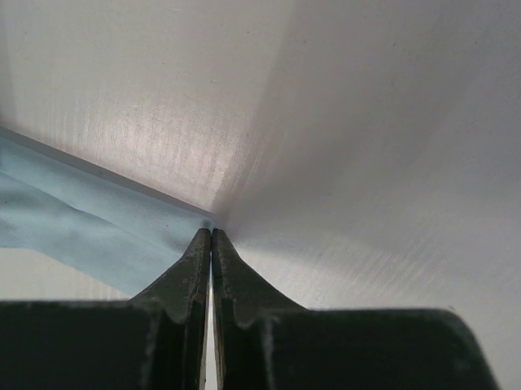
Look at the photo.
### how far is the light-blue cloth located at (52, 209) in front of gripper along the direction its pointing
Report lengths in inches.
Approximately 0.9 in.

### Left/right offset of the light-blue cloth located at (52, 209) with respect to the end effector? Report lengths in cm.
7.9 cm to the left, roughly.

